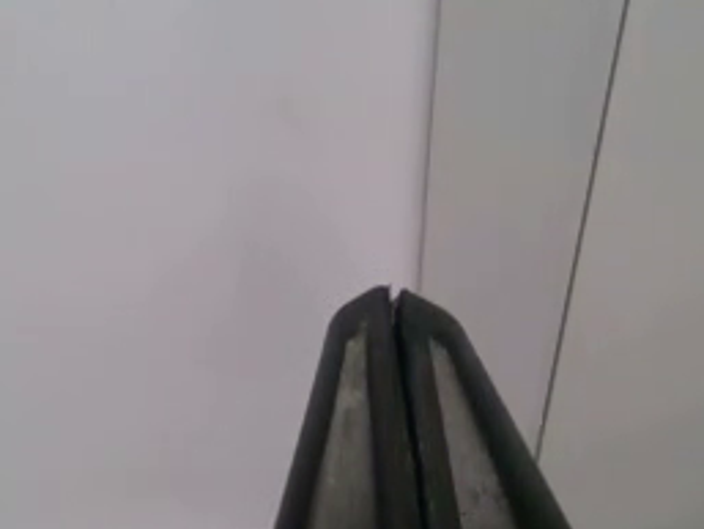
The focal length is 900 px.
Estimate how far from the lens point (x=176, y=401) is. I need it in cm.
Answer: Estimated at 65.4 cm.
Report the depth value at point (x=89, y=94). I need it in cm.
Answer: Roughly 52.9 cm.
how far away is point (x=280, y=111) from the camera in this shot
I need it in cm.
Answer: That's 55.7 cm.
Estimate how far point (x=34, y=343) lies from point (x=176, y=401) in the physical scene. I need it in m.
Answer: It comes to 0.111 m.
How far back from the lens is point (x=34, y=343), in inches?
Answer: I'd say 23.9 in.
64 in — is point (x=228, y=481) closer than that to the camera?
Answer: yes
